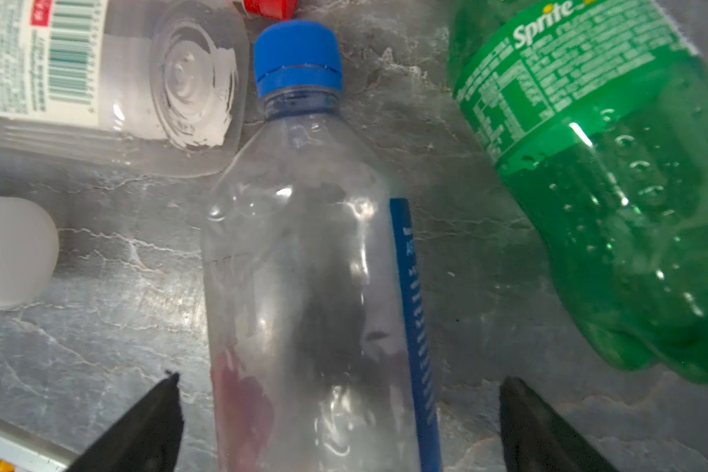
In the camera image, does the green bottle at column 698, row 256 fail to be on the gripper's right?
No.

To set a block down between the blue-labelled bottle at column 324, row 396 and the green bottle at column 698, row 256 in the image, which side of the green bottle at column 698, row 256 should it go on, left or right?
Left.

